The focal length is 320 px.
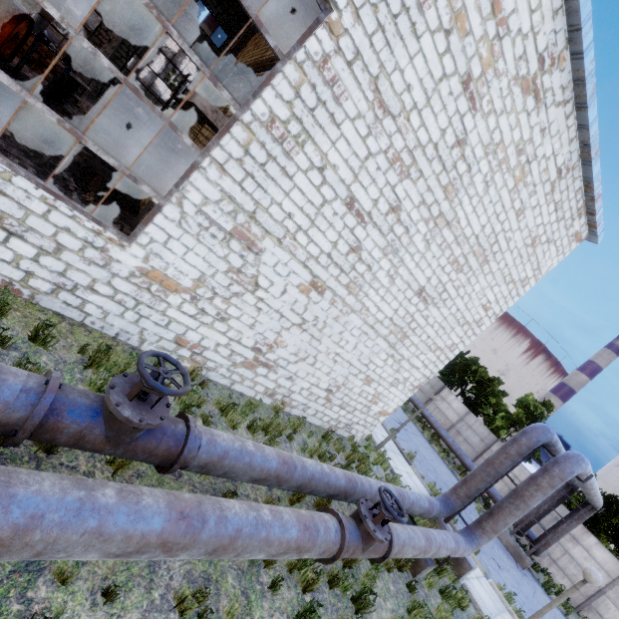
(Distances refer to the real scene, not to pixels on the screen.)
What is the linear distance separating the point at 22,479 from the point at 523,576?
21769 mm

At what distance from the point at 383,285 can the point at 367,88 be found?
4444 millimetres

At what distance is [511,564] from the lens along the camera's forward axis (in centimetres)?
1564

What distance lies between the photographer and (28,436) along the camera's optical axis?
9.69 feet

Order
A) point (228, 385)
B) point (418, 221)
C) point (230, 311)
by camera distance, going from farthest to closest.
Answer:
point (228, 385)
point (418, 221)
point (230, 311)

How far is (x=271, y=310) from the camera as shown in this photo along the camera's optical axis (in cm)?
756

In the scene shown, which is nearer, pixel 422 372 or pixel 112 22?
pixel 422 372

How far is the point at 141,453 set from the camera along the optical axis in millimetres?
3696

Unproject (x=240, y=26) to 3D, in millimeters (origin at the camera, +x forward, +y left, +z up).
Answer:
(18595, 4010, 16585)

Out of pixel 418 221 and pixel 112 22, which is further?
pixel 112 22

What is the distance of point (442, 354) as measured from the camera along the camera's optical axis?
446 inches

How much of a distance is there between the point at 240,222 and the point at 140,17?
1891 centimetres

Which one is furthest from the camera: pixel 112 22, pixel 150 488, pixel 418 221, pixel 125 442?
pixel 112 22

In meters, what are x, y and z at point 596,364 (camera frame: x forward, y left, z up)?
(70.03, -63.52, -12.12)

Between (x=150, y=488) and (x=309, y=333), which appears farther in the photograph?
(x=309, y=333)

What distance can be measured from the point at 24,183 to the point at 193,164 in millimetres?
2421

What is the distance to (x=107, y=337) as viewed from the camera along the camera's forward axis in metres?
6.33

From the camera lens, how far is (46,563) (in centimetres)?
322

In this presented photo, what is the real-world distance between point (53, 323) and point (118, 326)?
1.15 m

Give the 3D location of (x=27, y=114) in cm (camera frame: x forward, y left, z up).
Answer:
(1120, 986, 684)

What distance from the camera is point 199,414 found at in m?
6.60

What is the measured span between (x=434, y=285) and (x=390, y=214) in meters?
2.96

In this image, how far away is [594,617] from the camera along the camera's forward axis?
57.7ft
